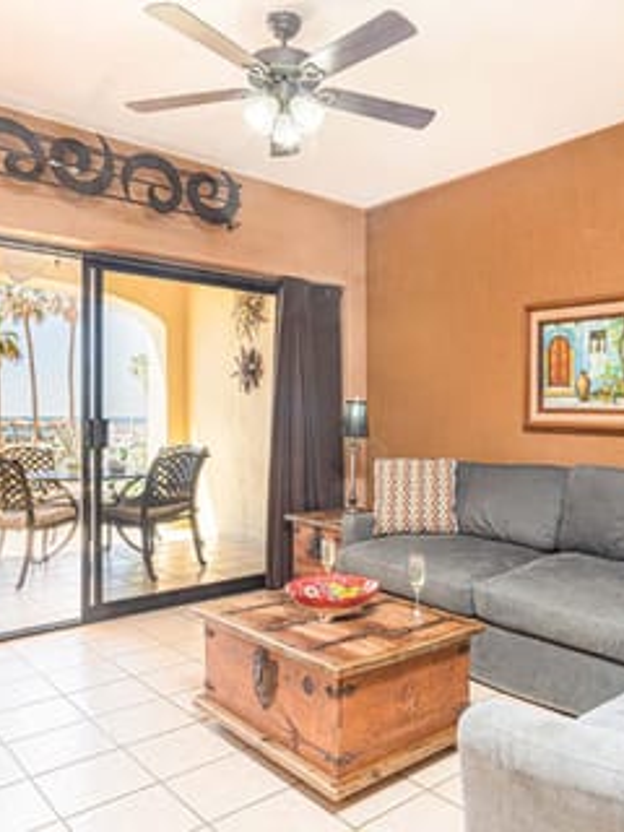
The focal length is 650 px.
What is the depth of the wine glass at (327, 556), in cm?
402.1
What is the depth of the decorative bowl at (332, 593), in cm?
242.3
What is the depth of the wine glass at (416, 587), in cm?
245.3
